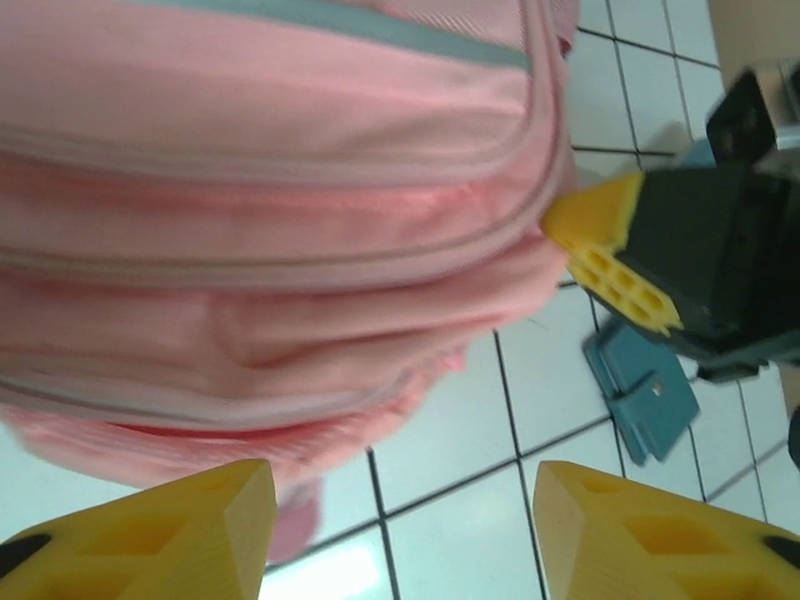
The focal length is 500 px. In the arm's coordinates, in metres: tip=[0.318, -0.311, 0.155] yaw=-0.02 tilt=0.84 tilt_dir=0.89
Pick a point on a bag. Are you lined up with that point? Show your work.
Bag: pixel (273, 205)
Spot straight below the gripper: (251, 440)
Error right in the image ~ -0.004 m
Error up in the image ~ 0.075 m
Image right, in the arm's axes = (cos(yaw), sin(yaw)) = (cos(-0.02), sin(-0.02)) = (1.000, -0.020)
Image up, in the arm's axes = (-sin(yaw), cos(yaw)) = (0.020, 1.000)
Move = error right * image right + error up * image up = -0.004 * (1.000, -0.020) + 0.075 * (0.020, 1.000) = (-0.003, 0.075) m
Target = tip + move = (0.318, -0.311) + (-0.003, 0.075) = (0.315, -0.236) m
Distance to move = sqrt((-0.003)**2 + 0.075**2) = 0.075 m
Lined up (within 0.02 m)? 0.075 >= 0.02, so no
